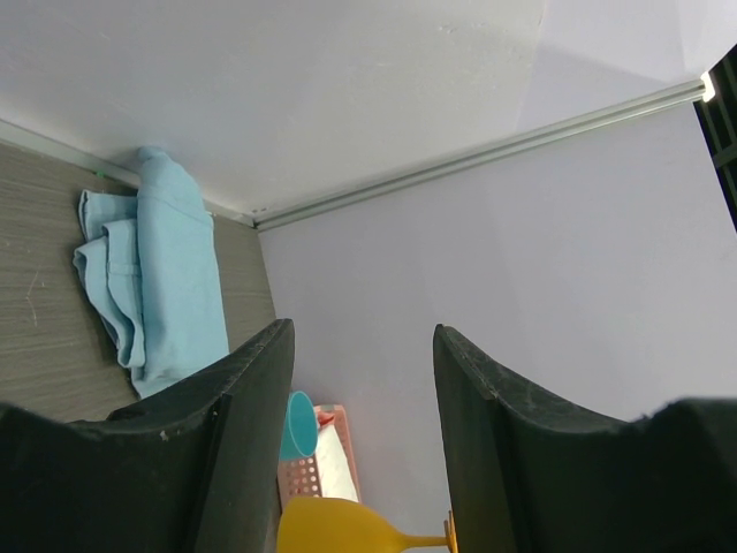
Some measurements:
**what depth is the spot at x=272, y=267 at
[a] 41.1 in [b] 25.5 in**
[a] 41.1 in

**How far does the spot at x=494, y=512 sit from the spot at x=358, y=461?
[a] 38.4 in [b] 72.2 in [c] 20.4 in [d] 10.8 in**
[a] 38.4 in

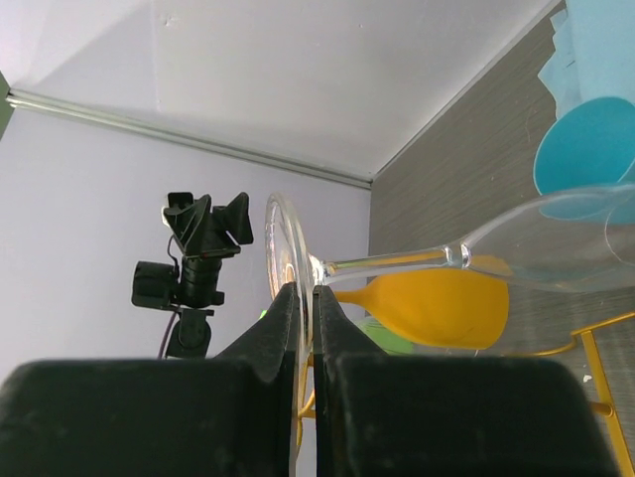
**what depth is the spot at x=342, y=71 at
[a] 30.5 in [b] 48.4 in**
[a] 30.5 in

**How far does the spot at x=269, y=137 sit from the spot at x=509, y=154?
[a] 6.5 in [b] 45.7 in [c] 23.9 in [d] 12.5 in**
[c] 23.9 in

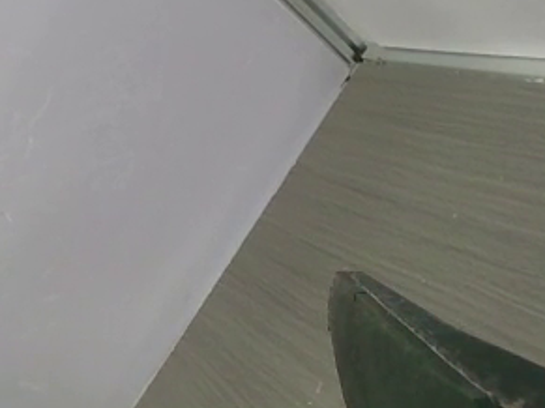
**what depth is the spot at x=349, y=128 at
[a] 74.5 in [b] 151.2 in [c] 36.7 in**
[c] 36.7 in

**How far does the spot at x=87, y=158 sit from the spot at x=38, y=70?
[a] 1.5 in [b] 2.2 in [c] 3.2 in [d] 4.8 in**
[d] 4.8 in

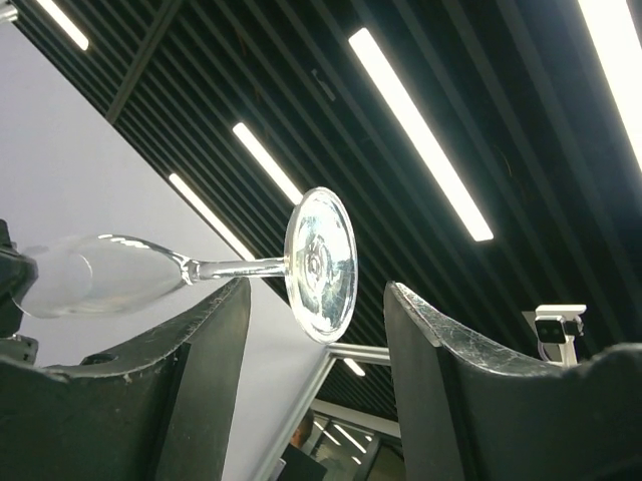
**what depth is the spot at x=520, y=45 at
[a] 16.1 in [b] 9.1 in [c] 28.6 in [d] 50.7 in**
[d] 50.7 in

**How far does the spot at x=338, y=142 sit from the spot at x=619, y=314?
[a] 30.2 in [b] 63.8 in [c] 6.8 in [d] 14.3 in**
[b] 63.8 in

